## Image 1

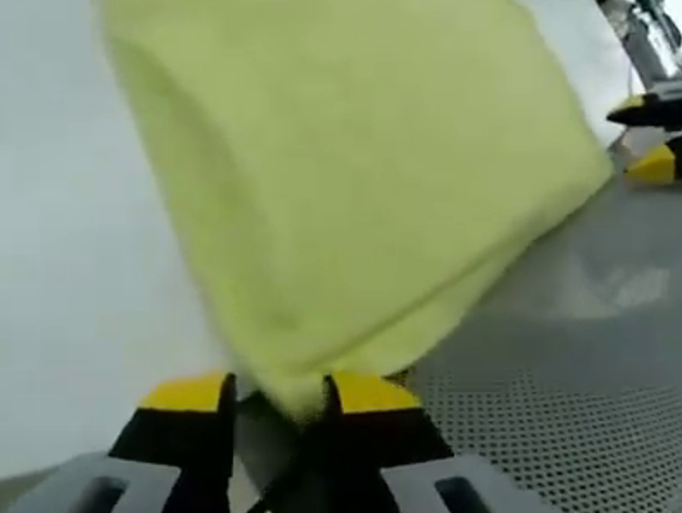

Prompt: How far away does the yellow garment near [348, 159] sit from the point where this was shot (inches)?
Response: 5.7

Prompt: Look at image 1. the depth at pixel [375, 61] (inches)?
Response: 6.4

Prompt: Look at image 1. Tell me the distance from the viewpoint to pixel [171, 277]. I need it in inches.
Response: 4.6

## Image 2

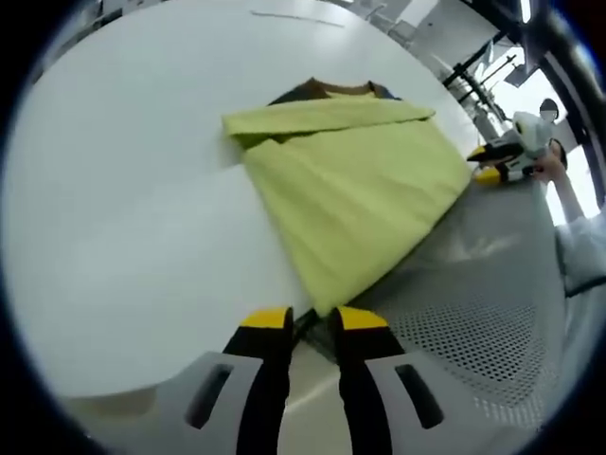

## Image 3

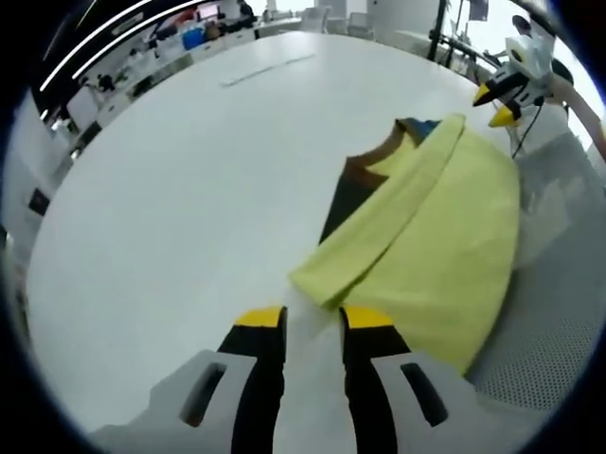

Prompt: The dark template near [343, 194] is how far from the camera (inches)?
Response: 7.1

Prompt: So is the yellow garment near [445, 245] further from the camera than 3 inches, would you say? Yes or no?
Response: Yes.

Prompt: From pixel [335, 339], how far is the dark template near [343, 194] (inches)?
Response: 4.8

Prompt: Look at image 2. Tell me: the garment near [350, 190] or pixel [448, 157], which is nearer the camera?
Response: garment near [350, 190]

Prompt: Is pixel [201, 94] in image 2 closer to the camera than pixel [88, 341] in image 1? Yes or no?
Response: No.

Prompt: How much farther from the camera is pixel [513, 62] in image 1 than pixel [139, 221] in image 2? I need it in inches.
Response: 4.9

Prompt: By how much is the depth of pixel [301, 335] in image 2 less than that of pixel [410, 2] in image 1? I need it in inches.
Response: 2.4

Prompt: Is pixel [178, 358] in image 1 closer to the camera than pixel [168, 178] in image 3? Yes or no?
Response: Yes.

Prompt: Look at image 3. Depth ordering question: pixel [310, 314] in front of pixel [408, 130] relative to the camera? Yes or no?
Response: Yes.

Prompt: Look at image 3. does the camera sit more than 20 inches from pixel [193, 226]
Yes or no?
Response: No.

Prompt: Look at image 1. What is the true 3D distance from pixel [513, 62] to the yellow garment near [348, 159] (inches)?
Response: 7.3

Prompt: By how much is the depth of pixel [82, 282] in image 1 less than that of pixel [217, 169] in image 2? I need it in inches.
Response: 1.3

